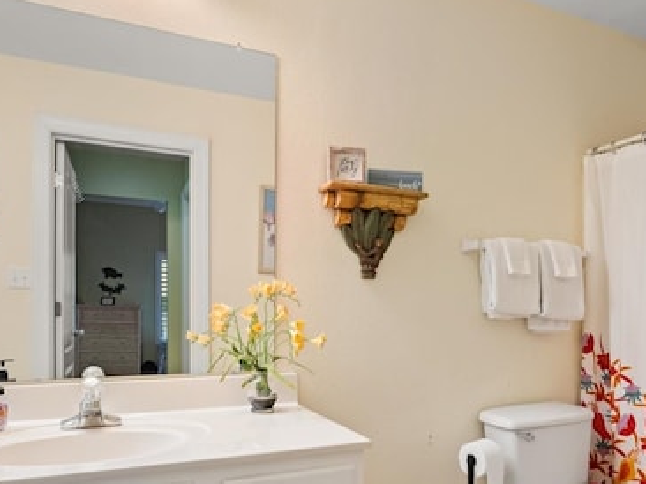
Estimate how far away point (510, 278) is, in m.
1.998
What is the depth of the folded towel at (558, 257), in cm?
208.8
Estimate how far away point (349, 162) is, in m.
1.761
